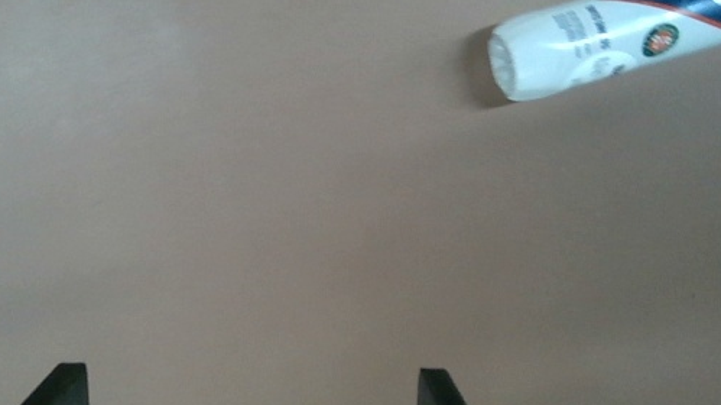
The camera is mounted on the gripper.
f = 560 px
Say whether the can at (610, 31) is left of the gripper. Nope.
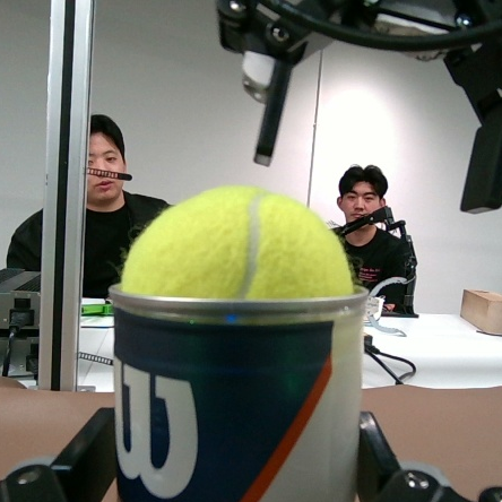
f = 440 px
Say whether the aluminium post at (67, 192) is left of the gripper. Yep.
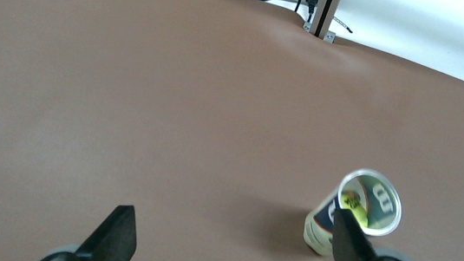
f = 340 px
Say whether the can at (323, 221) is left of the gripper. Nope.
